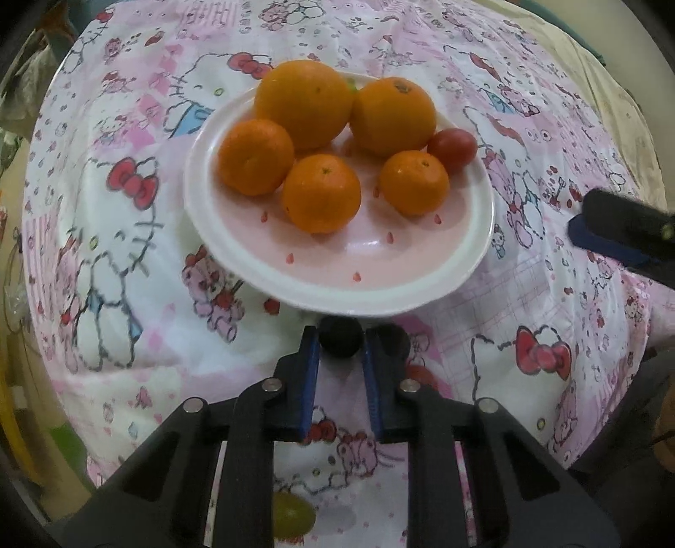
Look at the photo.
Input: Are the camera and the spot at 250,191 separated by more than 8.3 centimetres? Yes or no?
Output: Yes.
